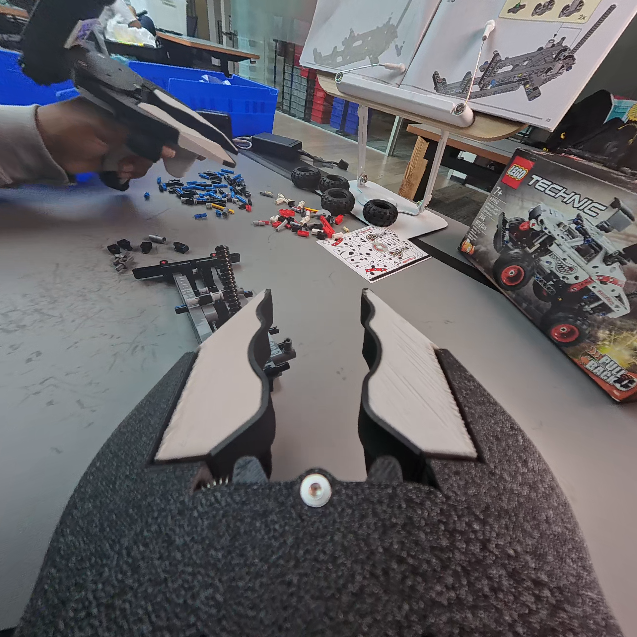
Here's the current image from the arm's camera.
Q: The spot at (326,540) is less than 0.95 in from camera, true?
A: No
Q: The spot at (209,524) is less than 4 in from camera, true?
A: Yes
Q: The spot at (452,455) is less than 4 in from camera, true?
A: Yes
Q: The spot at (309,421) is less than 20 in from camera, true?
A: Yes
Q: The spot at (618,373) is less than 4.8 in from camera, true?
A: No
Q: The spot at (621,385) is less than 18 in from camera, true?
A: Yes
